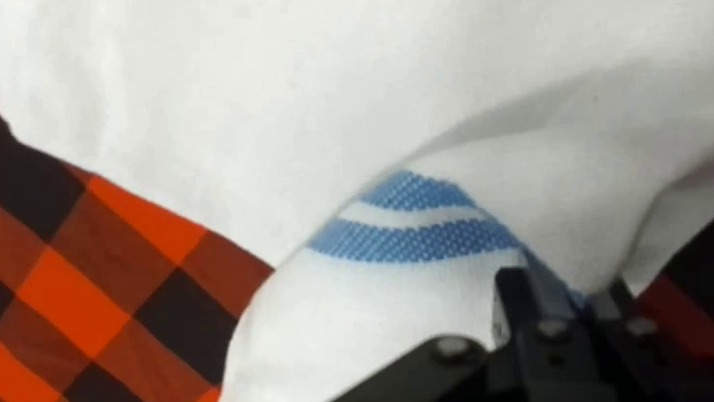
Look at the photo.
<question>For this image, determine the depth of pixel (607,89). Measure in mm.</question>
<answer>147</answer>
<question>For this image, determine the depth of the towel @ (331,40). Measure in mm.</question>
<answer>170</answer>
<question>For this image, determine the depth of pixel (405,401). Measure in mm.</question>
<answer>106</answer>
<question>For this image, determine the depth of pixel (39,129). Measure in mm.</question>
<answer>224</answer>
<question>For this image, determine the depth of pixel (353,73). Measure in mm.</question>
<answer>170</answer>
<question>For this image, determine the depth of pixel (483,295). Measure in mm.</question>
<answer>173</answer>
